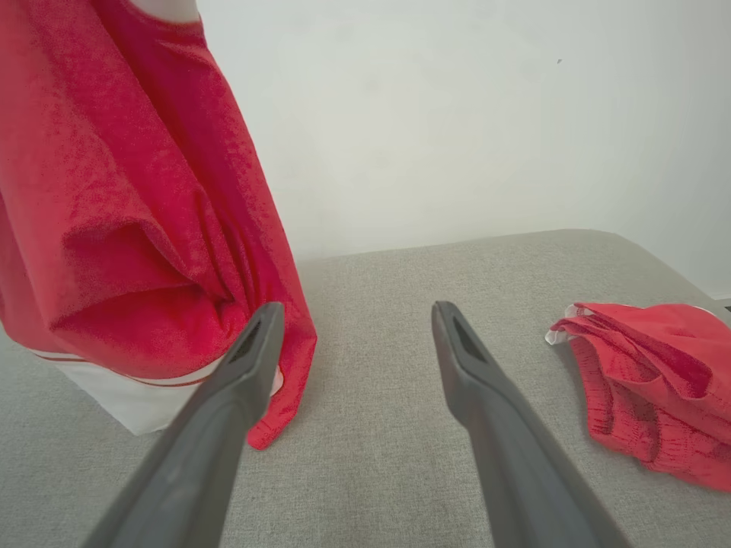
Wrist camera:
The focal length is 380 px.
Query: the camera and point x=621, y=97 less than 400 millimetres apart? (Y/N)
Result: N
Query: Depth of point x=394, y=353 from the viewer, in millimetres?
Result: approximately 336 millimetres
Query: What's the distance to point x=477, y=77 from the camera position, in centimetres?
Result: approximately 54.2 centimetres
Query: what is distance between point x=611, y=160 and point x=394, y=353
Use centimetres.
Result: approximately 53.3 centimetres
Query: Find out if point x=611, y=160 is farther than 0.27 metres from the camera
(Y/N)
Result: Y
